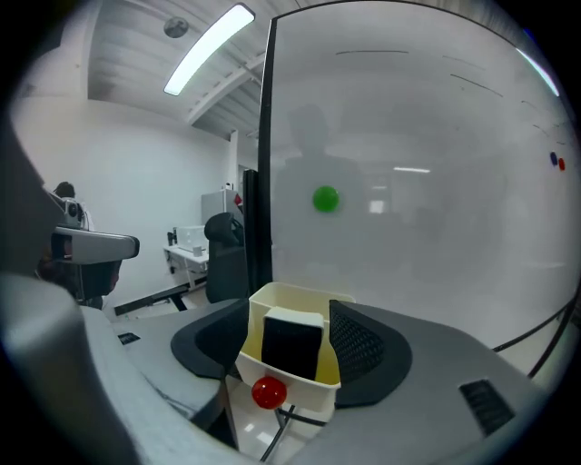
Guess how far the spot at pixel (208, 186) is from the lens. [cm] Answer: 220.0 cm.
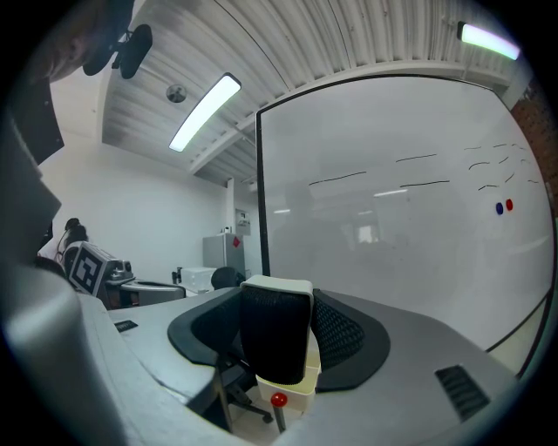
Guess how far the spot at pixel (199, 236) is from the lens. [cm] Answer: 227.9 cm.
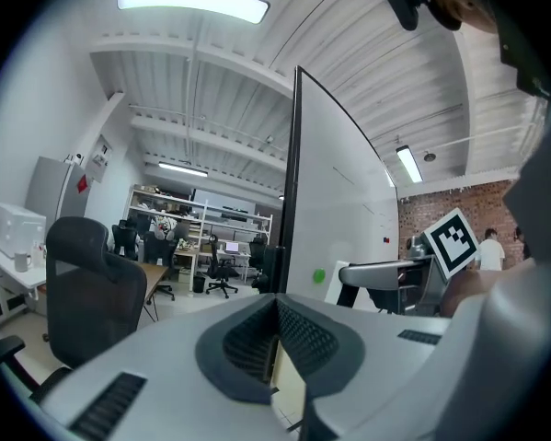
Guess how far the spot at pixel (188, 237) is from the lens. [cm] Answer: 312.0 cm.
